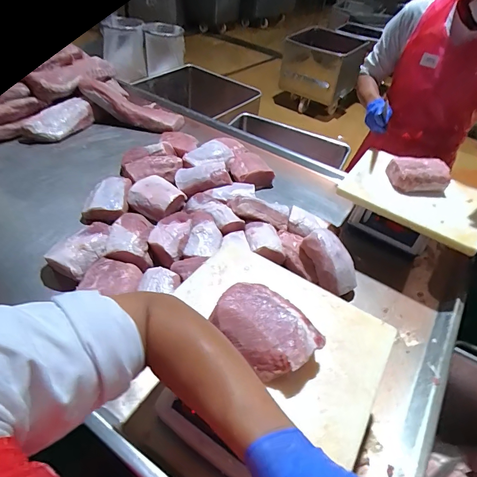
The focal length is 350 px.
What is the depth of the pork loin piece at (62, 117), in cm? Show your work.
Opposite edges: (22, 137), (89, 103)
Actual span: about 29.2 cm
Span in pixels = sqrt((89 - 22)^2 + (137 - 103)^2) = 75 px
Depth = focal length * actual span / span in pixels = 350 * 29.2 / 75 = 136.3 cm
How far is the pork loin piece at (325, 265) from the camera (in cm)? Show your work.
Opposite edges: (315, 229), (346, 294)
Actual span: about 18.6 cm
Span in pixels = sqrt((346 - 315)^2 + (294 - 229)^2) = 72 px
Depth = focal length * actual span / span in pixels = 350 * 18.6 / 72 = 90.4 cm
